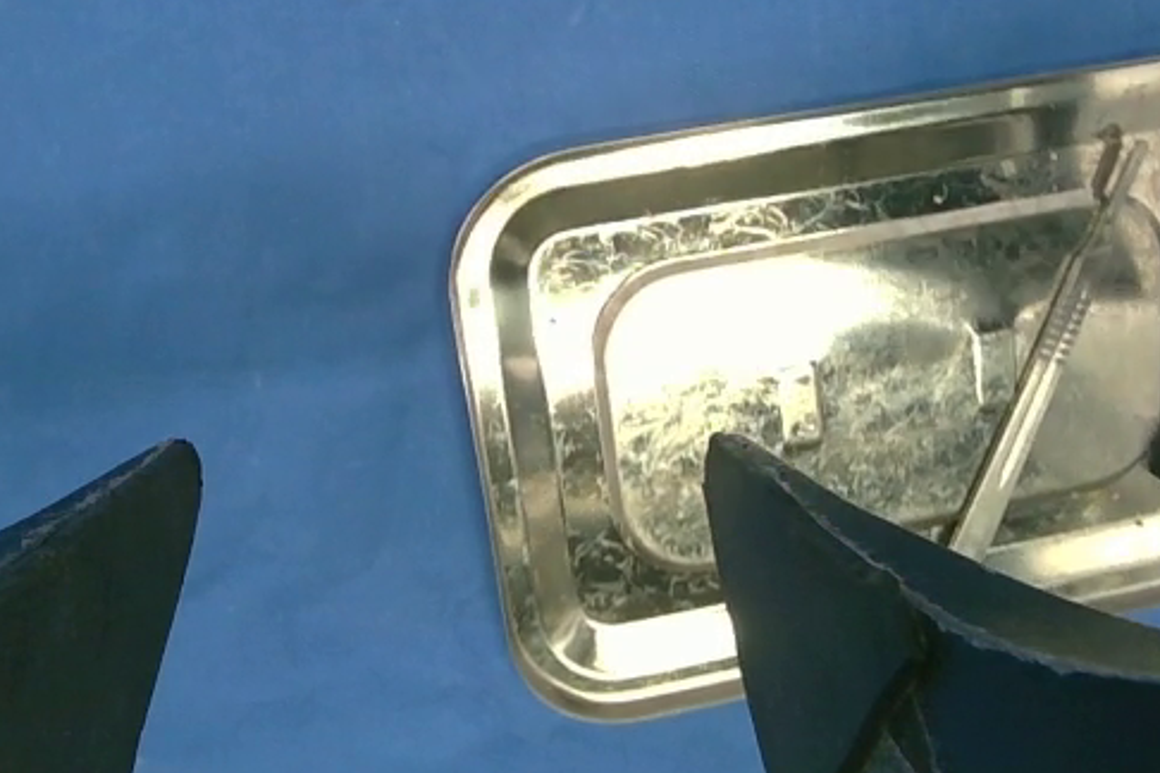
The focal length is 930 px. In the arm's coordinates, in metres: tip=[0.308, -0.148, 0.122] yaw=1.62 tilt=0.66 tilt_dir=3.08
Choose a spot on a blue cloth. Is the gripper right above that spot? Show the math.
Blue cloth: at (115, 132)
Where the gripper would land: (436, 319)
Offset right in the image ~ -0.079 m
Offset up in the image ~ 0.048 m
Image right, in the arm's axes = (cos(yaw), sin(yaw)) = (cos(1.62), sin(1.62)) = (-0.049, 0.999)
Image up, in the arm's axes = (-sin(yaw), cos(yaw)) = (-0.999, -0.049)
Move = offset right * image right + offset up * image up = -0.079 * (-0.049, 0.999) + 0.048 * (-0.999, -0.049) = (-0.044, -0.081) m
Target = tip + move = (0.308, -0.148) + (-0.044, -0.081) = (0.264, -0.229) m
Length of the move = sqrt((-0.044)**2 + (-0.081)**2) = 0.092 m
Lined up (within 0.02 m)? 0.092 >= 0.02, so no
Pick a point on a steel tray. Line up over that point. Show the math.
Steel tray: at (819, 287)
Where the gripper would land: (436, 319)
Offset right in the image ~ 0.106 m
Offset up in the image ~ 0.008 m
Image right, in the arm's axes = (cos(yaw), sin(yaw)) = (cos(1.62), sin(1.62)) = (-0.049, 0.999)
Image up, in the arm's axes = (-sin(yaw), cos(yaw)) = (-0.999, -0.049)
Move = offset right * image right + offset up * image up = 0.106 * (-0.049, 0.999) + 0.008 * (-0.999, -0.049) = (-0.013, 0.106) m
Target = tip + move = (0.308, -0.148) + (-0.013, 0.106) = (0.295, -0.042) m
Length of the move = sqrt((-0.013)**2 + 0.106**2) = 0.107 m
Already lined up (within 0.02 m)? 0.107 >= 0.02, so no
